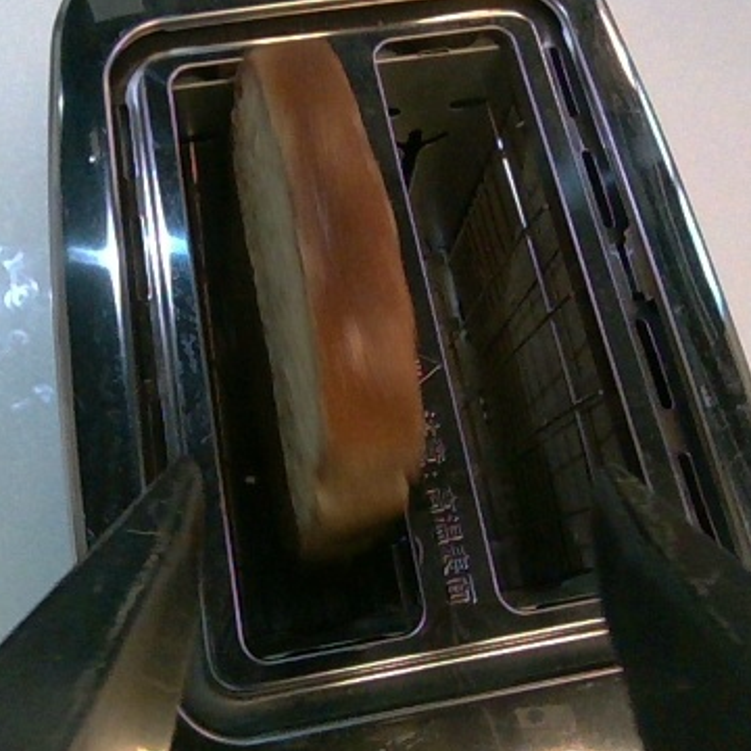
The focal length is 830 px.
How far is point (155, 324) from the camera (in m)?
0.189
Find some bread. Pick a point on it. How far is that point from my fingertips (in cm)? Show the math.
Where the fingertips would meet: pixel (393, 490), depth: about 10.0 cm
Bread: pixel (326, 297), depth: about 15.6 cm
Ahead = object depth - fingertip depth = 15.6 - 10.0 = 5.6 cm
Right of the fingertips: about -0.8 cm
Down from the fingertips: about -2.4 cm
Distance = sqrt(ahead^2 + right^2 + down^2) = sqrt(5.6^2 + (-0.8)^2 + (-2.4)^2) = 6.1 cm
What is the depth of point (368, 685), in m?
0.160
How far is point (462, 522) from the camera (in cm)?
17.2
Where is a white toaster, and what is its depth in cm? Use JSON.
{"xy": [88, 211], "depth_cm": 19.8}
